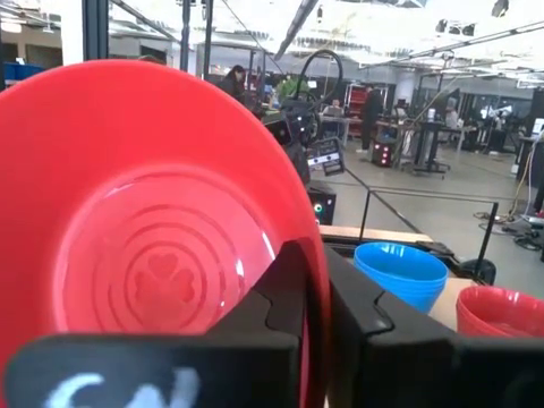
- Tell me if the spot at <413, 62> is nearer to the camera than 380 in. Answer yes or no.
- Yes
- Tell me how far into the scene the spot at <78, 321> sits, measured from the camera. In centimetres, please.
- 14.3 cm, roughly.
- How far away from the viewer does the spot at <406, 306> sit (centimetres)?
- Its depth is about 6.9 cm.
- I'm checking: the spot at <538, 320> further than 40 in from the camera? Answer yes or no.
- No
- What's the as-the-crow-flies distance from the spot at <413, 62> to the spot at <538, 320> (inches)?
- About 189.8 in.
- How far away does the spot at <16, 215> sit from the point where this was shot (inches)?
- That's 5.2 in.
